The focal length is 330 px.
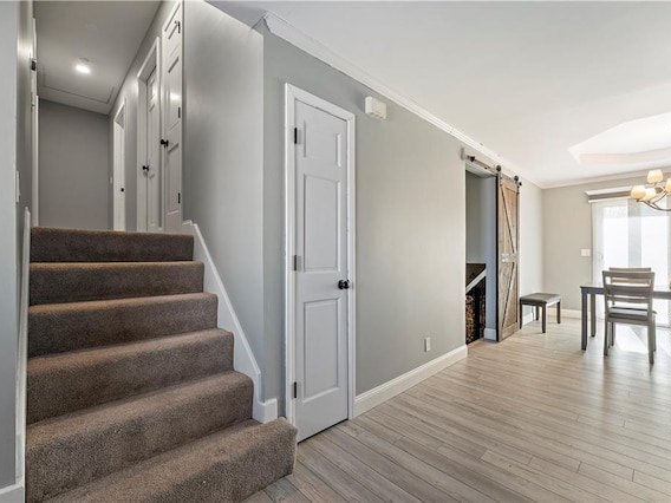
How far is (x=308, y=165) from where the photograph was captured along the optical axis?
2100 millimetres

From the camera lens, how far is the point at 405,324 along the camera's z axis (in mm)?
2898

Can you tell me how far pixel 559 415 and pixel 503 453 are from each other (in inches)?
31.1

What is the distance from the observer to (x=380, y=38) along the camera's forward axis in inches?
81.6

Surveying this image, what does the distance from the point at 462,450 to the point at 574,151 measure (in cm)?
463

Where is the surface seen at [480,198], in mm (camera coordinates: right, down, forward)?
(2039, -743, 4606)

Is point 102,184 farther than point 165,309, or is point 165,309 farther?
point 102,184

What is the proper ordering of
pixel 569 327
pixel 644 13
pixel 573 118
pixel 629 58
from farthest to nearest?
pixel 569 327 → pixel 573 118 → pixel 629 58 → pixel 644 13

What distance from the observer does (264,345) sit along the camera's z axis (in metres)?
1.87

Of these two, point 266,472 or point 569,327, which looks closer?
point 266,472

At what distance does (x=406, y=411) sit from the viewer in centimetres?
246

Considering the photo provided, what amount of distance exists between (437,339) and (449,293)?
534 millimetres

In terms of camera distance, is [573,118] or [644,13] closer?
[644,13]

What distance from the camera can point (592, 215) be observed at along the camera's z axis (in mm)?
5912

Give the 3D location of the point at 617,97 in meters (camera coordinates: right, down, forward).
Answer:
(2.41, -1.32, 2.80)

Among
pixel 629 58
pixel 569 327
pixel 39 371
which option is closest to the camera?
pixel 39 371

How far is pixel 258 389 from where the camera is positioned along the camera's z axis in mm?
1876

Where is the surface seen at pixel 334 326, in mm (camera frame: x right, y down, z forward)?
(-6, 524, 2274)

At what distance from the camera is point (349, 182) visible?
7.65 feet

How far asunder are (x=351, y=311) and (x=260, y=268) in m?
0.79

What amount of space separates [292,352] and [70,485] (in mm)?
1107

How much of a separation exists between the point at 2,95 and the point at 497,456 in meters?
2.85

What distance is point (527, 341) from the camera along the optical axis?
4.34 meters
